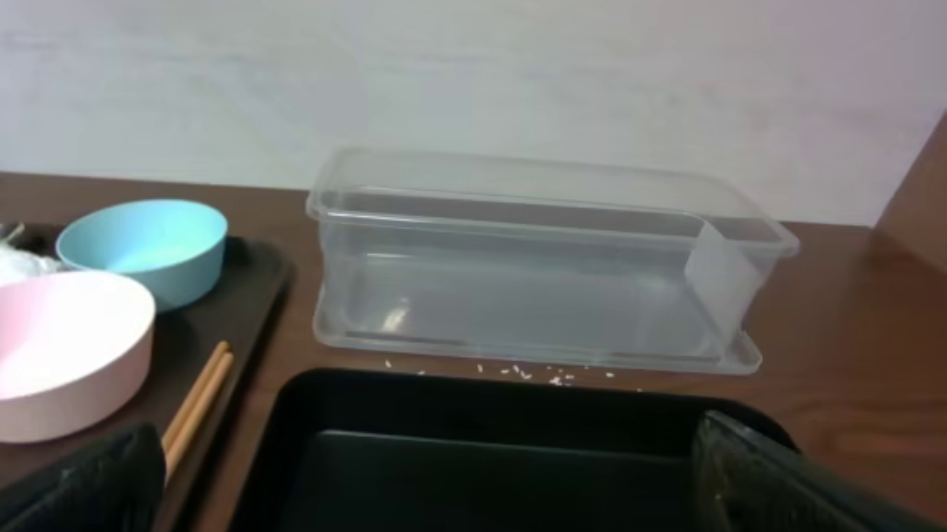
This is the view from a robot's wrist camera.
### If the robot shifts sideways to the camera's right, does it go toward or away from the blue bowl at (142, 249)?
away from

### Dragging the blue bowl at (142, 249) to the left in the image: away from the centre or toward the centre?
away from the centre

